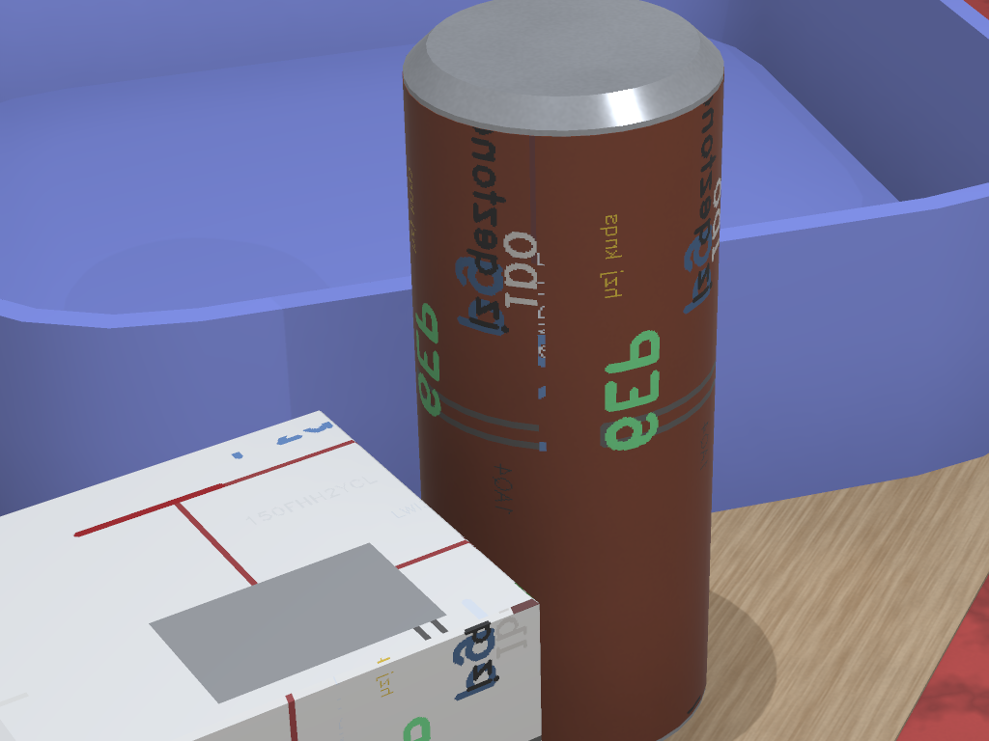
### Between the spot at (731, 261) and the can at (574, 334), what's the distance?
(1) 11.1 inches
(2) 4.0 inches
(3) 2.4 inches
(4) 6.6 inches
(2)

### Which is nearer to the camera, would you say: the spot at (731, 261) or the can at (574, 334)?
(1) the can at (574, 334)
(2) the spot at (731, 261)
(1)

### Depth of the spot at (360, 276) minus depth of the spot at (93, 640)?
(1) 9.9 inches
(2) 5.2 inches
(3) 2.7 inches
(1)

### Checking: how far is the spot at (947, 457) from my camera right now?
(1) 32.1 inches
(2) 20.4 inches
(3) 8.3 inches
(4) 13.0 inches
(2)

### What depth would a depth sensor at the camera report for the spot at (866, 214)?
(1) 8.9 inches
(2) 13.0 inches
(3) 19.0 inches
(3)

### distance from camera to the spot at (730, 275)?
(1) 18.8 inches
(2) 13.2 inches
(1)

